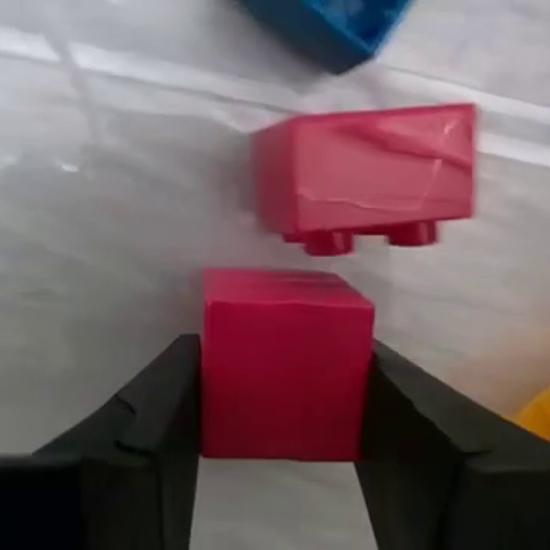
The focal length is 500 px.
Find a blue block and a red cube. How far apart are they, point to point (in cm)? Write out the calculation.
Blue block: pixel (338, 29), depth ≈ 8.9 cm
Red cube: pixel (286, 341), depth ≈ 8.5 cm
Difference in the image plane ≈ 5.6 cm
Depth difference = 8.9 - 8.5 = 0.4 cm
Distance = sqrt(difference in the image plane^2 + depth difference^2) = sqrt(5.6^2 + 0.4^2) = 5.6 cm
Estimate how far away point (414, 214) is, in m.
0.082
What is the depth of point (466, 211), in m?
0.083
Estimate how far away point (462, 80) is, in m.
0.113
